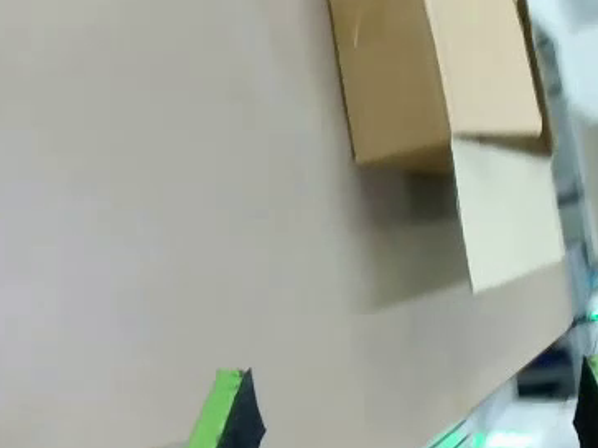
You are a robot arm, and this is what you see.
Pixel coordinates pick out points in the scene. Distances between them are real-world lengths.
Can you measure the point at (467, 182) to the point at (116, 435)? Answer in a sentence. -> distance from the point at (467, 182) to the point at (116, 435) is roughly 350 mm
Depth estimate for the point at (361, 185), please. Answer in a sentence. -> From where the picture was taken, the point at (361, 185) is about 549 mm away.
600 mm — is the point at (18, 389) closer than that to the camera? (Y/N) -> Y
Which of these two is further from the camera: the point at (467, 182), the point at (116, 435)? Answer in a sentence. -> In this photo, of the point at (467, 182) and the point at (116, 435), the more distant one is the point at (467, 182).
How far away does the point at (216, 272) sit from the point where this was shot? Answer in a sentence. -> Seen from the camera, the point at (216, 272) lies at a depth of 390 mm.
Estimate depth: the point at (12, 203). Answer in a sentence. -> In camera coordinates, the point at (12, 203) has a depth of 283 mm.
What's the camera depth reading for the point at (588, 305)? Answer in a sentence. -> The distance from the camera to the point at (588, 305) is 1880 mm.
